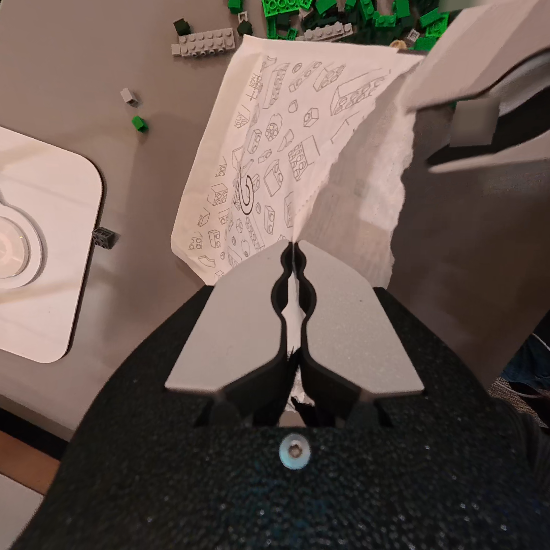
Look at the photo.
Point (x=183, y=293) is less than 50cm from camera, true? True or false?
true
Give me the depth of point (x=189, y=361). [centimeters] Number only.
7.2
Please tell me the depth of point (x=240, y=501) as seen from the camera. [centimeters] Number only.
4.6
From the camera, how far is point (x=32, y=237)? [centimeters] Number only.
28.5
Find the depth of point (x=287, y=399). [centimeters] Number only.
26.4
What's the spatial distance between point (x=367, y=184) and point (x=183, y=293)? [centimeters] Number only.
21.9
